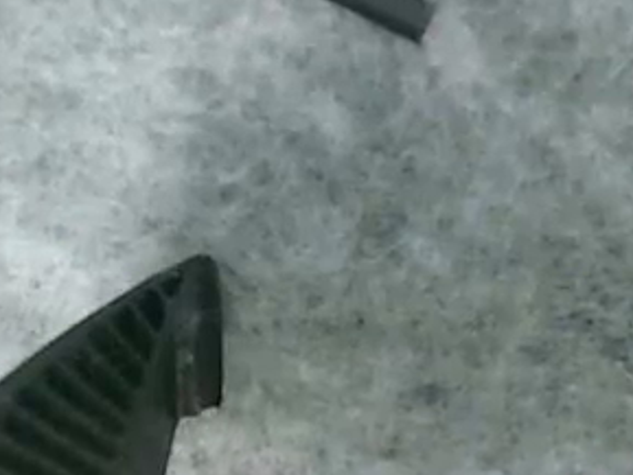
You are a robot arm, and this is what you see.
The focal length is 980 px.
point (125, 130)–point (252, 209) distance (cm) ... 1.8
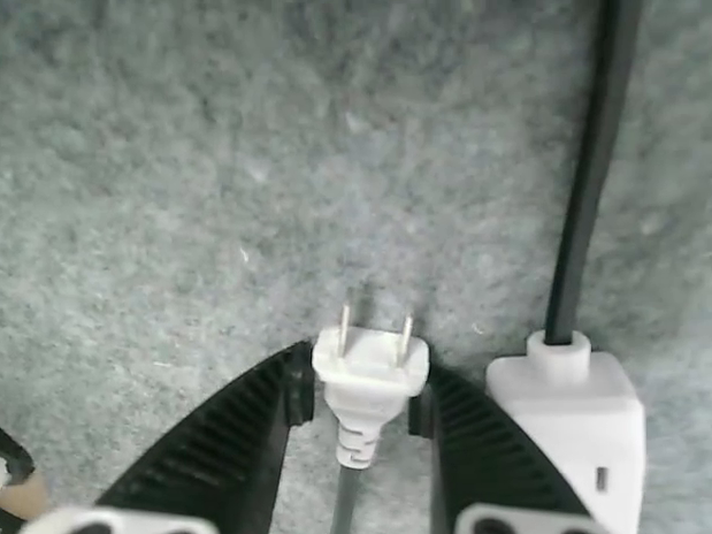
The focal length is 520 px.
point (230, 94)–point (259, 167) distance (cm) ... 1.5
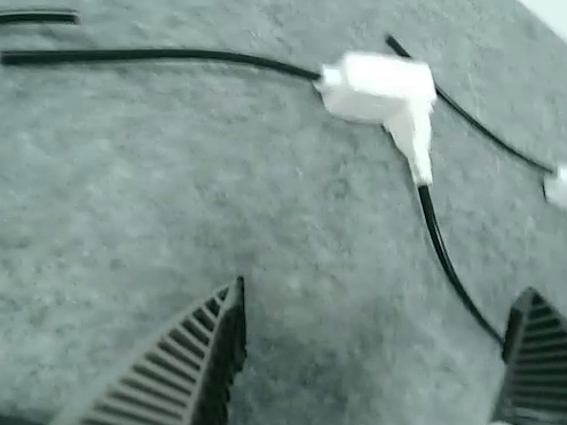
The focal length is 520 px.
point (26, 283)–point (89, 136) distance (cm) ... 4.9
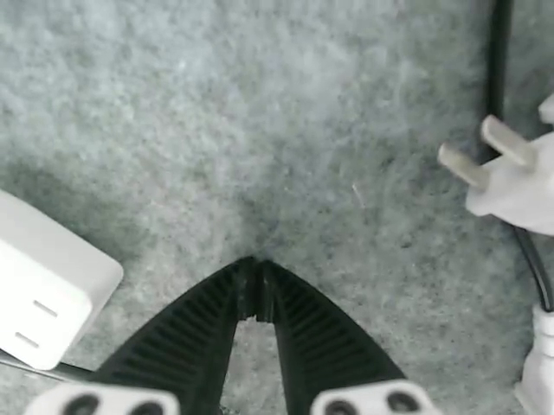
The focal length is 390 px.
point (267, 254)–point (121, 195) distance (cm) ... 4.4
